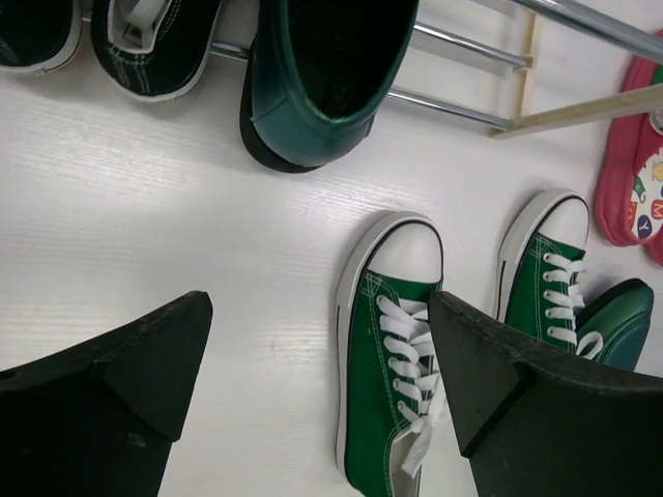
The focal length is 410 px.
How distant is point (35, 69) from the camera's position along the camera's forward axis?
231mm

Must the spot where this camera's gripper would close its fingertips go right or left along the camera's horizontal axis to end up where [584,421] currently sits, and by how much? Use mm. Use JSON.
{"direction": "right", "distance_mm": 42}

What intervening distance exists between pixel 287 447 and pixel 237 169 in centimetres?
25.2

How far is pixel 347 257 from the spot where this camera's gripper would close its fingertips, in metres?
0.22

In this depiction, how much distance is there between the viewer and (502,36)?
1.279 ft

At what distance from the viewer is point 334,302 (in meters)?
0.37

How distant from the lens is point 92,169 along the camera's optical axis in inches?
11.37

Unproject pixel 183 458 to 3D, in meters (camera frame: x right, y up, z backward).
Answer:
(-0.127, -0.171, -0.337)

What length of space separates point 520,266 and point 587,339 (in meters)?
0.09

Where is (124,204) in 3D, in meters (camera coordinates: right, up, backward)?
(-0.156, 0.037, -0.299)

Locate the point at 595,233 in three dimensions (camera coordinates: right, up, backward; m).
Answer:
(0.307, 0.024, -0.473)

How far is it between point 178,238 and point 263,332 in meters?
0.10

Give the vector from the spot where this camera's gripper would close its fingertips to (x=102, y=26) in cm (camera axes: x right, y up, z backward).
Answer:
(-11.1, 13.1, -5.3)

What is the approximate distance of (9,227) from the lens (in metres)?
0.28

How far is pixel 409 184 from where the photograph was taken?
379 mm

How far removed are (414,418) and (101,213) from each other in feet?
0.92

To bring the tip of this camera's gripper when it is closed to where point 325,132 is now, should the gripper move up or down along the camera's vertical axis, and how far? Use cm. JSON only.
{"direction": "up", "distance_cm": 8.0}

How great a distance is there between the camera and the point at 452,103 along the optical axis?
38.2cm

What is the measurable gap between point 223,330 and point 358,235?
0.470 feet

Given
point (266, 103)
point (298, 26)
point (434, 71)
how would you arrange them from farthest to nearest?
point (434, 71)
point (298, 26)
point (266, 103)

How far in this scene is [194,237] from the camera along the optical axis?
319 mm

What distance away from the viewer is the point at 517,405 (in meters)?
0.08

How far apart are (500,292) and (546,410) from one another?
37.6cm

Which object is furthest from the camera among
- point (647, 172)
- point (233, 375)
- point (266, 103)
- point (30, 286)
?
point (647, 172)

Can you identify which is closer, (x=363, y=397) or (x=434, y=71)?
(x=363, y=397)

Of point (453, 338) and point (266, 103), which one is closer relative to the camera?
point (453, 338)

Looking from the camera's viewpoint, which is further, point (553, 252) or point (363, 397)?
point (553, 252)
